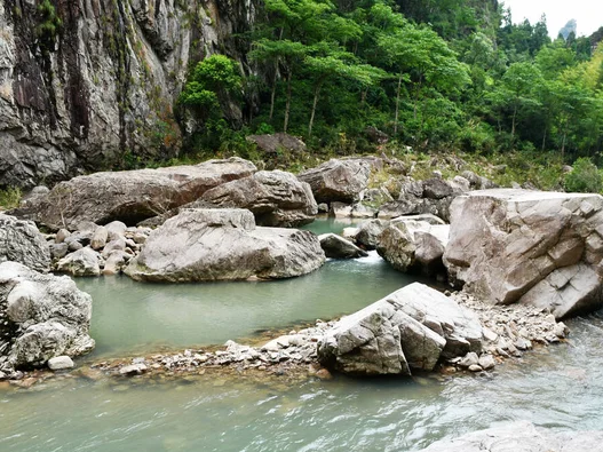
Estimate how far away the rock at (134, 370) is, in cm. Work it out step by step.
Edges: (118, 371), (147, 367)
True size ≈ 35.0 cm
Size in the image = sqrt((147 - 118)^2 + (371 - 367)^2) = 29 px
Focal length ≈ 460 px
Distance from the camera = focal length * true size / size in the image = 460 * 35.0 / 29 = 555.2 cm
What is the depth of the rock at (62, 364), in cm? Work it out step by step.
Edges: (47, 365), (73, 361)
True size ≈ 32.8 cm
Size in the image = sqrt((73 - 47)^2 + (365 - 361)^2) = 26 px
Distance from the camera = focal length * true size / size in the image = 460 * 32.8 / 26 = 580.3 cm
